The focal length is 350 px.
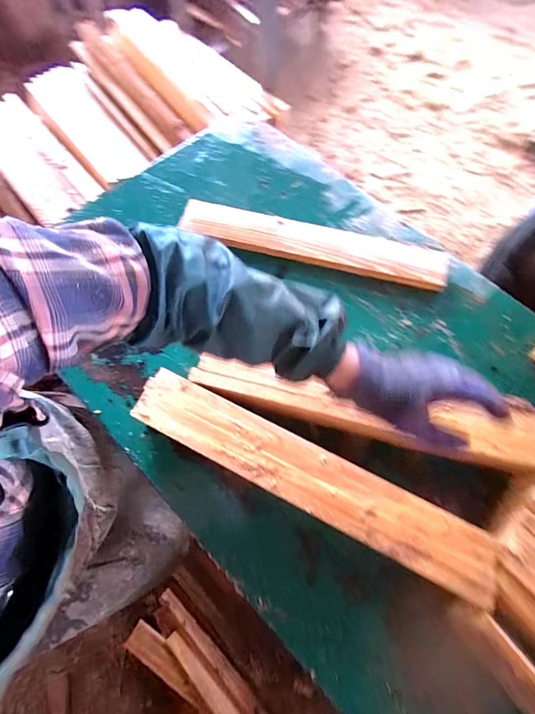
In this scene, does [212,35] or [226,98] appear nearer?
[226,98]

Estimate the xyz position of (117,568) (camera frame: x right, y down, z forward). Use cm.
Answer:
(-24.8, 34.9, 58.4)

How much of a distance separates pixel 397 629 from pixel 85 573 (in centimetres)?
44.9

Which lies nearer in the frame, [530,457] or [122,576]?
[530,457]

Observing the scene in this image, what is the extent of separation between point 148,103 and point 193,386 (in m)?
0.878

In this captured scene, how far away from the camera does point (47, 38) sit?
5.821ft

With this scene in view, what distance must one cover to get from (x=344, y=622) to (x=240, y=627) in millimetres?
805

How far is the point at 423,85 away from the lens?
2.129 m

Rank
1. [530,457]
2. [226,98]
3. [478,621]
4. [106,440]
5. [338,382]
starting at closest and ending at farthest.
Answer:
[338,382] < [478,621] < [530,457] < [106,440] < [226,98]

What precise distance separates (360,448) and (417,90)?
2.424 m

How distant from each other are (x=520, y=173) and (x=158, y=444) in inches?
93.41

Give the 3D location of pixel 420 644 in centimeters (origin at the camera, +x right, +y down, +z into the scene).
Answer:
(19.2, 36.1, 44.4)

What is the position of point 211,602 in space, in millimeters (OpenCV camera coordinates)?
(-172, 759, 1090)

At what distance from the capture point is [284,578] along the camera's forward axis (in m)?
0.483

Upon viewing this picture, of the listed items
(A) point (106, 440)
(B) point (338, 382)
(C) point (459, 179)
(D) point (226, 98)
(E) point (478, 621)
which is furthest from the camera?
(C) point (459, 179)

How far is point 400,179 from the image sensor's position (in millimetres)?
1845

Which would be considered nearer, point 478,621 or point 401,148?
point 478,621

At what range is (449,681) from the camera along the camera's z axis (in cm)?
42.9

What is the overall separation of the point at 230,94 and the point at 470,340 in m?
1.117

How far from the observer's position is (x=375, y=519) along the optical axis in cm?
43.2

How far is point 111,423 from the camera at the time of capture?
542mm

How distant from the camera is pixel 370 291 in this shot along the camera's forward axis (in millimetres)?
634

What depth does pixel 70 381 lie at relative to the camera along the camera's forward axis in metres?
0.571
